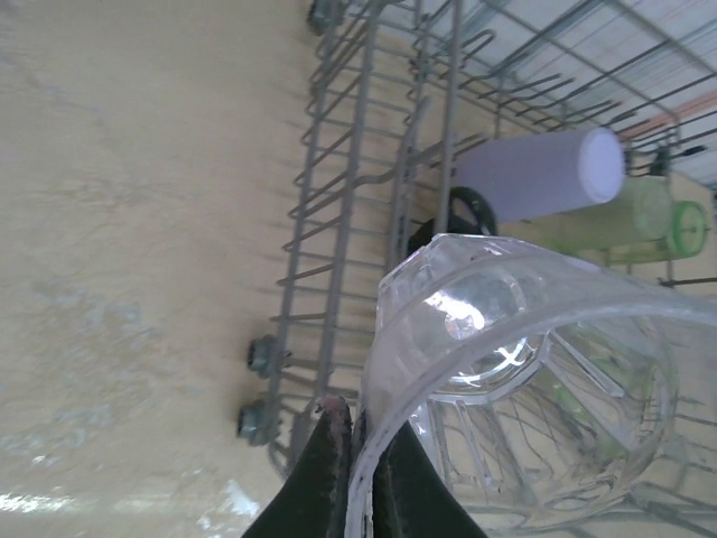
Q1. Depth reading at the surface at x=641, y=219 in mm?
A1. Around 400 mm.

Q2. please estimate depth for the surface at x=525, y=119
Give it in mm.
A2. 574 mm or so.

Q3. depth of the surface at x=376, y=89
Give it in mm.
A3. Roughly 461 mm from the viewpoint.

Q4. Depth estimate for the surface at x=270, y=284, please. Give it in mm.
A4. Around 388 mm.

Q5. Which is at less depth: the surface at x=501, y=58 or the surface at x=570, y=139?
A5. the surface at x=570, y=139

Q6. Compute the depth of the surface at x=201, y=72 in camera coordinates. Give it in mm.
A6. Depth: 387 mm.

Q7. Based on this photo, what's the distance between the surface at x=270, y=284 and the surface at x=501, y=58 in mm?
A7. Around 414 mm.

